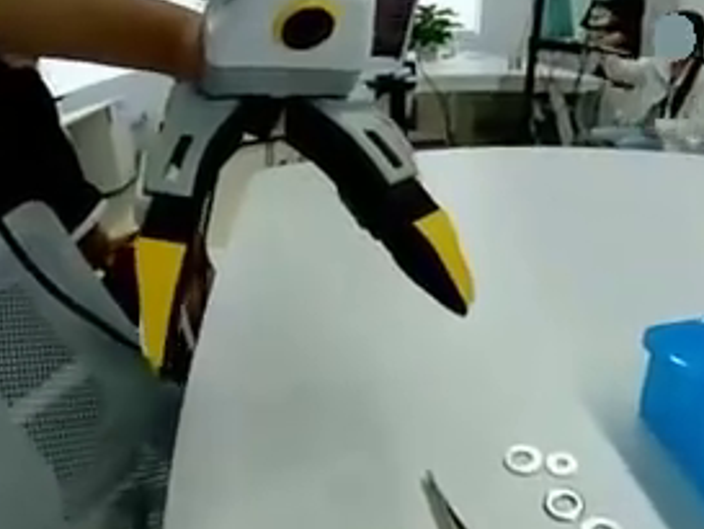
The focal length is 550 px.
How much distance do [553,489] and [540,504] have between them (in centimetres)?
1.2

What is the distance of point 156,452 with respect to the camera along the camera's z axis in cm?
32.2

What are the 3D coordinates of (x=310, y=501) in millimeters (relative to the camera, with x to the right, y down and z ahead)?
(-25, 112, 250)

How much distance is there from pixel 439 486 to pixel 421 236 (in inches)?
4.73

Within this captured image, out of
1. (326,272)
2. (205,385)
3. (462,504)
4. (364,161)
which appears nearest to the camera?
(462,504)

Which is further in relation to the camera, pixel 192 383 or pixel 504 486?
pixel 192 383

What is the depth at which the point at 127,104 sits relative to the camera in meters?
4.26

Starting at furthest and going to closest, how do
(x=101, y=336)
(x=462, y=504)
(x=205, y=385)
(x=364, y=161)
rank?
(x=205, y=385)
(x=101, y=336)
(x=364, y=161)
(x=462, y=504)

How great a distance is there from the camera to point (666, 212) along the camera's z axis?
0.57 m

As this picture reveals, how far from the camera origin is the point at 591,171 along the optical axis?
0.73 meters

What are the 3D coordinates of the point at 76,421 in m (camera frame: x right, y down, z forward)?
(-0.165, 0.075, 0.280)

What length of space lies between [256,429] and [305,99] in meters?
0.18

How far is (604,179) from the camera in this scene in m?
0.70

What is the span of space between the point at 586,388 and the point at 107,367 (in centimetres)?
29.6

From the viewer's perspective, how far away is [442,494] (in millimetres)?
242

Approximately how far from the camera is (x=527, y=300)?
0.40 metres

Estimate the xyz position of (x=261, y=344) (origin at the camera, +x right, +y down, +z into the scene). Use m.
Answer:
(-0.066, 0.054, 0.388)

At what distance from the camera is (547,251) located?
48.2 centimetres

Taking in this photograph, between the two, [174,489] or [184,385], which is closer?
[174,489]

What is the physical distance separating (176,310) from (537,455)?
0.623 ft

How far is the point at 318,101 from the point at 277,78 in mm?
27

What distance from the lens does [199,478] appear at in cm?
27.5
